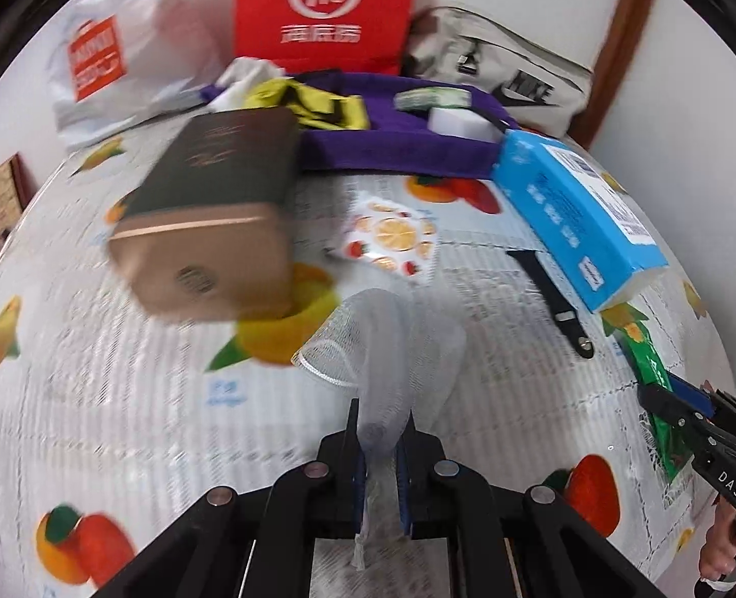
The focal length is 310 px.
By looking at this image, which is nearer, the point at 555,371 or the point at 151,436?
the point at 151,436

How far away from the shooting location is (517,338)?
162 millimetres

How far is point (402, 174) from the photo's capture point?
0.786 ft

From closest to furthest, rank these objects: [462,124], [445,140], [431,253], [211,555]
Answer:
1. [211,555]
2. [431,253]
3. [445,140]
4. [462,124]

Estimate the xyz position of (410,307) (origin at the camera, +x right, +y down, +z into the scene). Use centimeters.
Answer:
(2.1, 0.4, 15.5)

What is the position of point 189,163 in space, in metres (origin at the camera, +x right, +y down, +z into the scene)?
(-0.083, -0.066, 0.119)

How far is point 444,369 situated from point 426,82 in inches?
15.83

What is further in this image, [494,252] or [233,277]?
[494,252]

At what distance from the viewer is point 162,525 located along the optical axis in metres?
0.082

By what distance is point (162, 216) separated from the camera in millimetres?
98

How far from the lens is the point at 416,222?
20.7 centimetres

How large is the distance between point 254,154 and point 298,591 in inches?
6.02

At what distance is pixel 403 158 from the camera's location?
8.87 inches

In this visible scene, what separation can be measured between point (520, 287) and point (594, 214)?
7.8cm

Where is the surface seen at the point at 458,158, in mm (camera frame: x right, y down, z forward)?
(75, -120, 237)

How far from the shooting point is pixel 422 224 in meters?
0.207

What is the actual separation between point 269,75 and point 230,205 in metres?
0.245

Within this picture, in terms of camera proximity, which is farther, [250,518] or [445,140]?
[445,140]

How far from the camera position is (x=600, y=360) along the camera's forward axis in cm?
16.2

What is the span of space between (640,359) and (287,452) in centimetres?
22.6

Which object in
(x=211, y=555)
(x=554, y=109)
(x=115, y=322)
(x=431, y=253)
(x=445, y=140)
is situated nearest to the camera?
(x=211, y=555)

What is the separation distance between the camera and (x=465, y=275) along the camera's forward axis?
186 millimetres

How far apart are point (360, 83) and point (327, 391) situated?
1.249 feet
